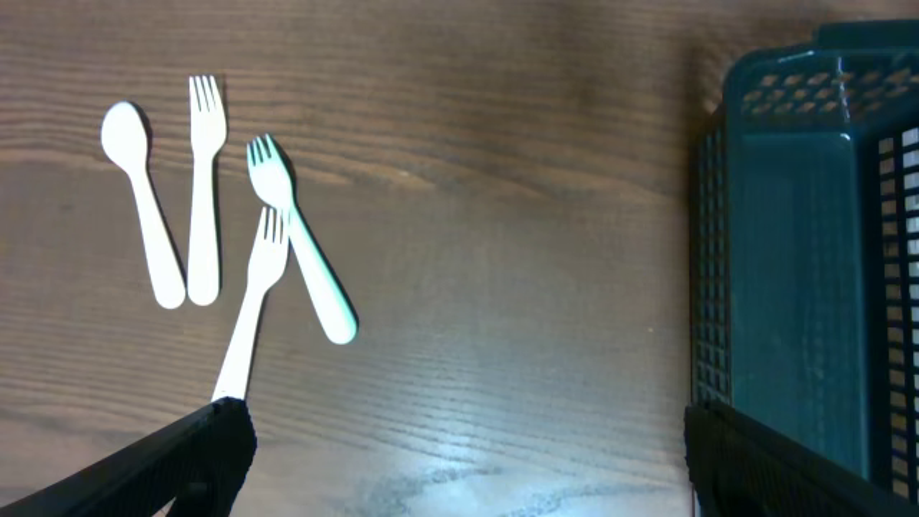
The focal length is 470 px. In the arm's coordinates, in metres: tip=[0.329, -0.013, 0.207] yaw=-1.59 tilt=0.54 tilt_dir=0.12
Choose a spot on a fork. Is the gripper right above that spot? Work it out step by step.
Fork: at (208, 119)
Spot straight below the gripper: (487, 337)
Offset right in the picture ≈ -0.206 m
Offset up in the picture ≈ 0.154 m
Picture right, in the arm's axes = (cos(yaw), sin(yaw)) = (cos(-1.59), sin(-1.59)) = (-0.019, -1.000)
Picture up, in the arm's axes = (-sin(yaw), cos(yaw)) = (1.000, -0.019)
Move = offset right * picture right + offset up * picture up = -0.206 * (-0.019, -1.000) + 0.154 * (1.000, -0.019) = (0.158, 0.203) m
Target = tip + move = (0.329, -0.013) + (0.158, 0.203) = (0.487, 0.190) m
Length of the move = sqrt(0.158^2 + 0.203^2) = 0.257 m
Lined up (within 0.02 m)? 0.257 >= 0.02, so no
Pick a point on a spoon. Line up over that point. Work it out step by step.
Spoon: at (122, 124)
Spot straight below the gripper: (487, 337)
Offset right in the picture ≈ -0.274 m
Offset up in the picture ≈ 0.153 m
Picture right, in the arm's axes = (cos(yaw), sin(yaw)) = (cos(-1.59), sin(-1.59)) = (-0.019, -1.000)
Picture up, in the arm's axes = (-sin(yaw), cos(yaw)) = (1.000, -0.019)
Move = offset right * picture right + offset up * picture up = -0.274 * (-0.019, -1.000) + 0.153 * (1.000, -0.019) = (0.158, 0.271) m
Target = tip + move = (0.329, -0.013) + (0.158, 0.271) = (0.487, 0.258) m
Length of the move = sqrt(0.158^2 + 0.271^2) = 0.314 m
Lined up before the move (within 0.02 m)? 0.314 >= 0.02, so no
